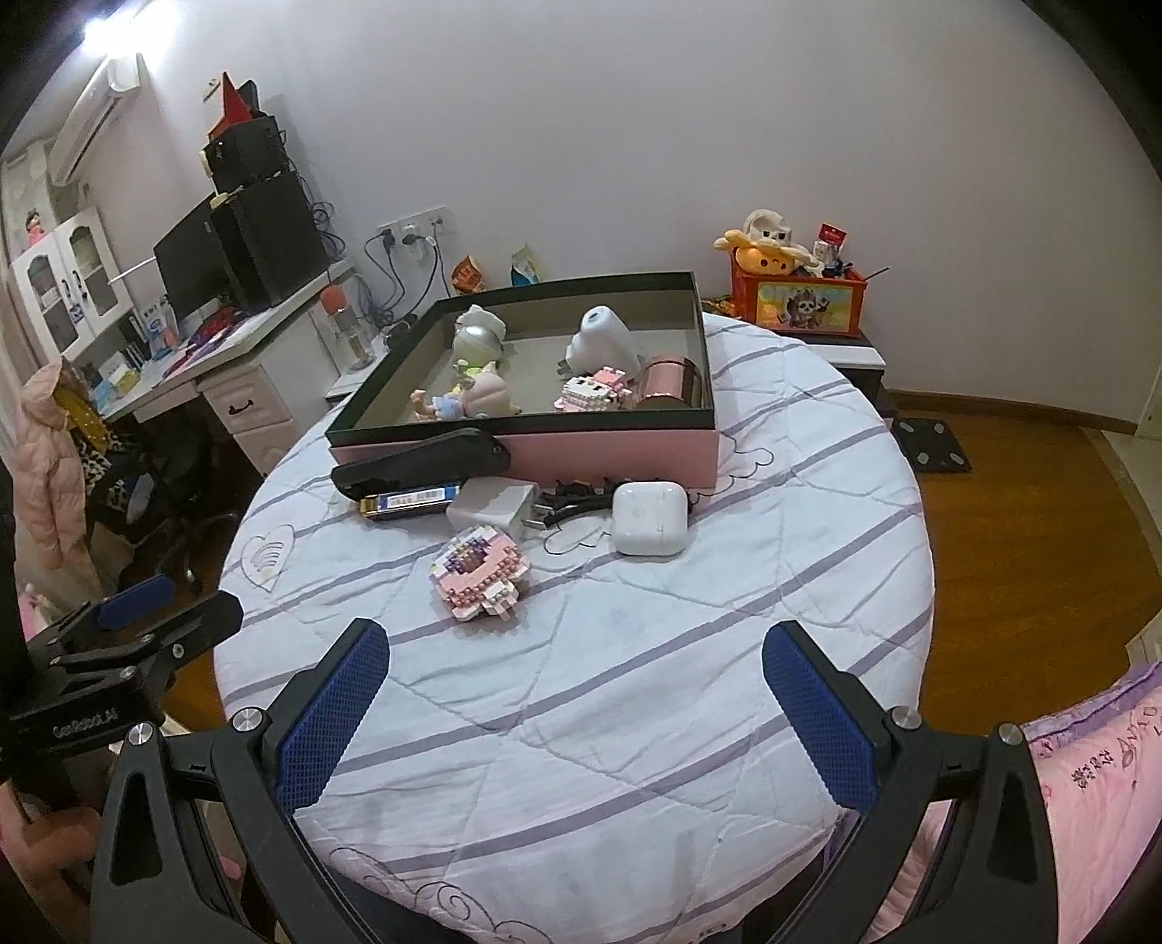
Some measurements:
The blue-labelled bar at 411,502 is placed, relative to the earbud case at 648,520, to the left in this shot.
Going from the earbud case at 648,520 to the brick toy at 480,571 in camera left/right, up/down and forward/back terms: 90 mm left, 27 mm down and 7 mm back.
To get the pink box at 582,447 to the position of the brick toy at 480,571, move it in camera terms 55 mm left, 69 mm down and 33 mm back.
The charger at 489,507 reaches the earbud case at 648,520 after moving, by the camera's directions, 92 mm right, 6 mm down and 30 mm back.
